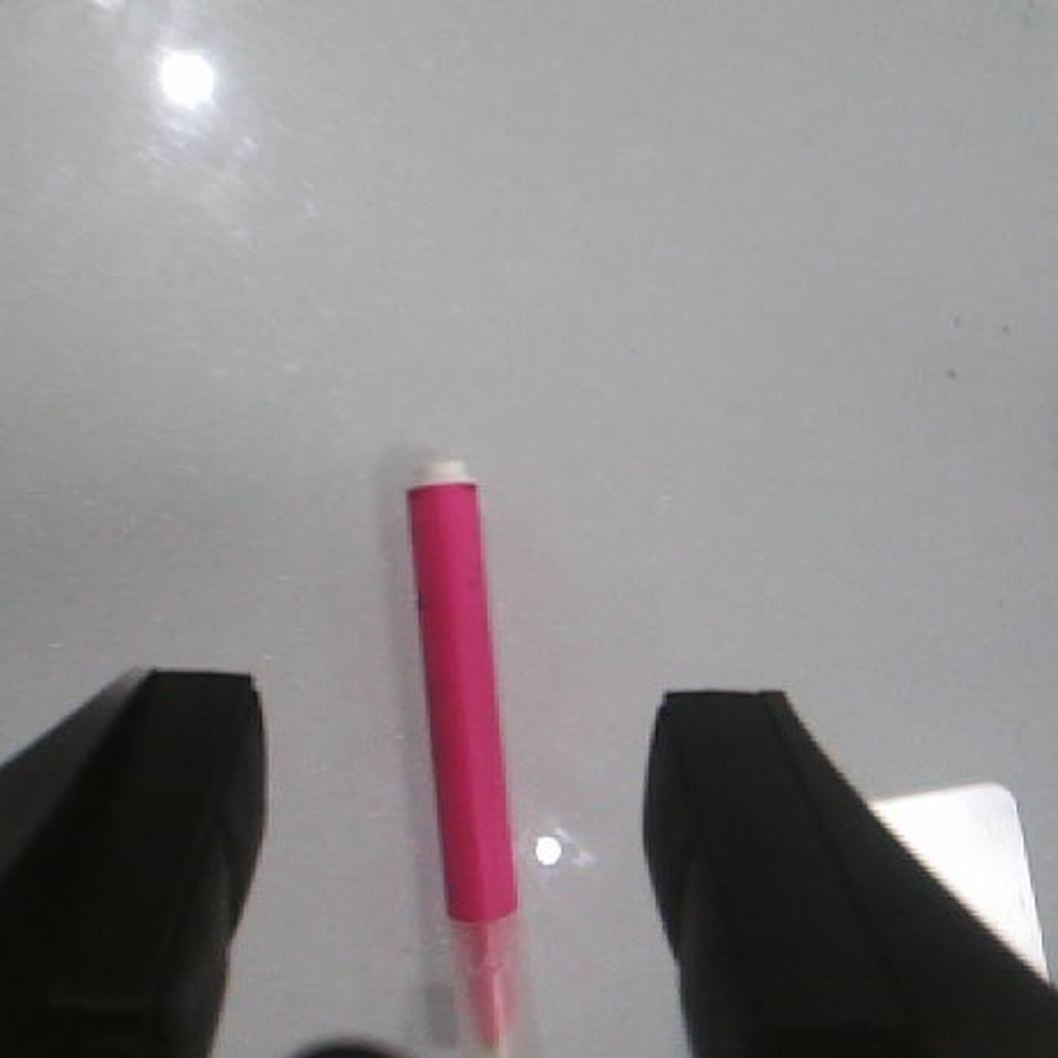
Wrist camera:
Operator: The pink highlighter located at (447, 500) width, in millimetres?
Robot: Something like 15 mm.
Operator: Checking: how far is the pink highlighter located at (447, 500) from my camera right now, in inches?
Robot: 9.4 in or so.
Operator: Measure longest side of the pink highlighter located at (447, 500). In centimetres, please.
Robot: Looks like 12.3 cm.
